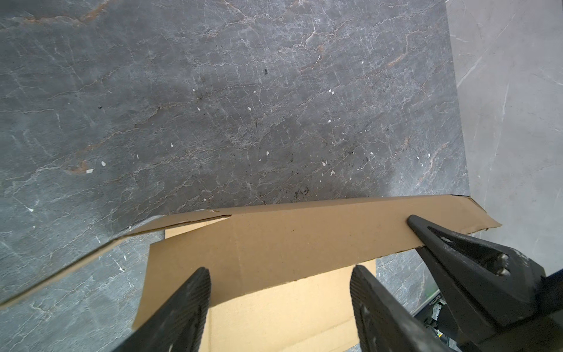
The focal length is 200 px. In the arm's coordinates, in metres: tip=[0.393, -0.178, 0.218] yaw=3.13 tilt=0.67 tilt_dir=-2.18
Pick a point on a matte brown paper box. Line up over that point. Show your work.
Matte brown paper box: pixel (280, 254)
Going straight down, the gripper lands at: (265, 266)
Gap right in the picture ≈ 0.012 m
Gap up in the picture ≈ 0.003 m
Picture right, in the arm's axes = (cos(yaw), sin(yaw)) = (cos(3.13), sin(3.13)) = (-1.000, 0.012)
Picture up, in the arm's axes = (-sin(yaw), cos(yaw)) = (-0.012, -1.000)
Move = gap right × picture right + gap up × picture up = 0.012 × (-1.000, 0.012) + 0.003 × (-0.012, -1.000) = (-0.012, -0.003) m
Target = tip + move = (0.393, -0.178) + (-0.012, -0.003) = (0.381, -0.181) m
Length of the move = √((-0.012)² + (-0.003)²) = 0.012 m
Lined up to begin with (within 0.02 m)? 0.012 < 0.02, so yes
